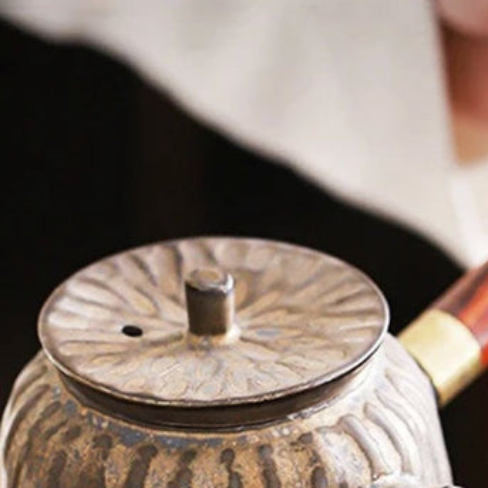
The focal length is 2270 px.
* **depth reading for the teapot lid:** 0.42 metres
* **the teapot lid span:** 0.06 metres
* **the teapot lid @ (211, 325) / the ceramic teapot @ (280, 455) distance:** 0.03 metres
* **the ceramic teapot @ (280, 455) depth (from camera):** 0.41 metres
